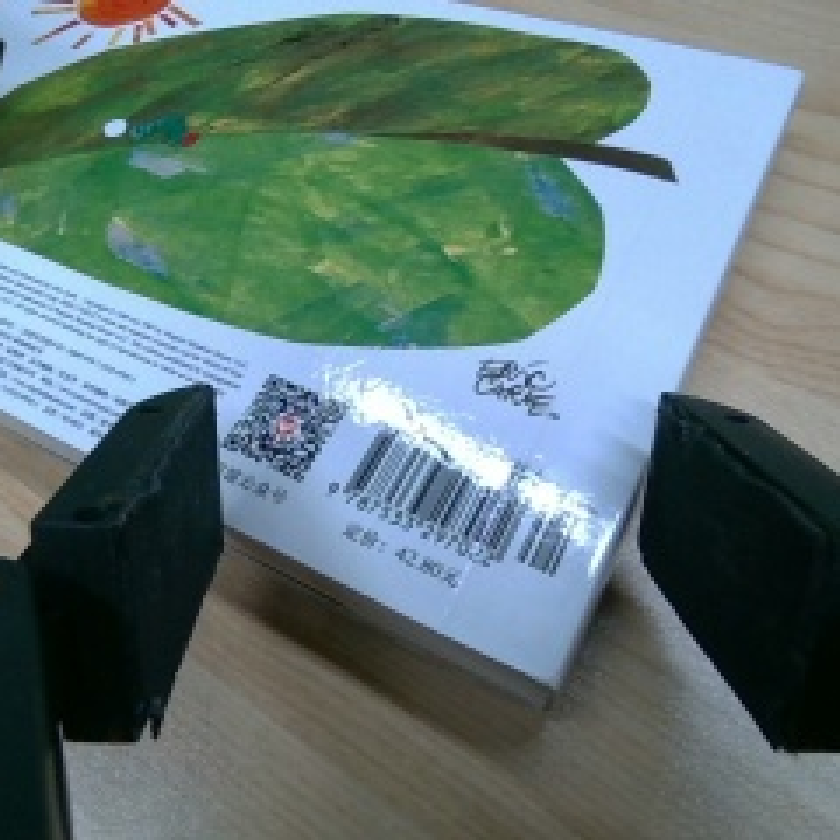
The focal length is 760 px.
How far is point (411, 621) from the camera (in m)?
0.09
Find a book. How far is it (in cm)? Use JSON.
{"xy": [372, 211], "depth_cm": 12.5}
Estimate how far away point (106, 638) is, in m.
0.07
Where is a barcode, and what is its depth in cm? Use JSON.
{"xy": [425, 495], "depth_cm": 9.4}
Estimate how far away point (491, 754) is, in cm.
10.2
